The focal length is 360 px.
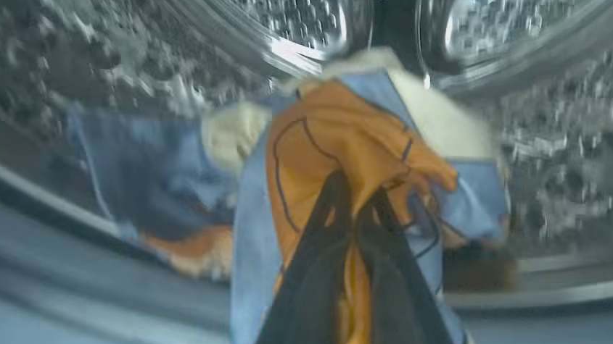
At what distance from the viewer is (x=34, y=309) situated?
0.131 meters

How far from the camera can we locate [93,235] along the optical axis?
15.5cm

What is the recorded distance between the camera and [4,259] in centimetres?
13.6

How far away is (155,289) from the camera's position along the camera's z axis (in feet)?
0.480
